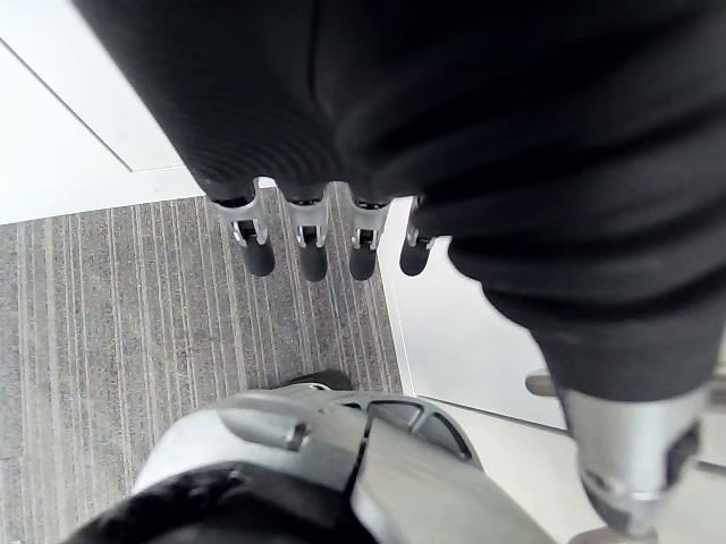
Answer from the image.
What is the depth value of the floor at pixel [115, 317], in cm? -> 57.1
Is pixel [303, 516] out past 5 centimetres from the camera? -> Yes.
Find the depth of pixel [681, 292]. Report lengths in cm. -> 6.2
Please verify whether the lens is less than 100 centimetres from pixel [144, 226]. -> Yes.
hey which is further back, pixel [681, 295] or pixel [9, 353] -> pixel [9, 353]
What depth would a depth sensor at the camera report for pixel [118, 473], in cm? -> 53.5
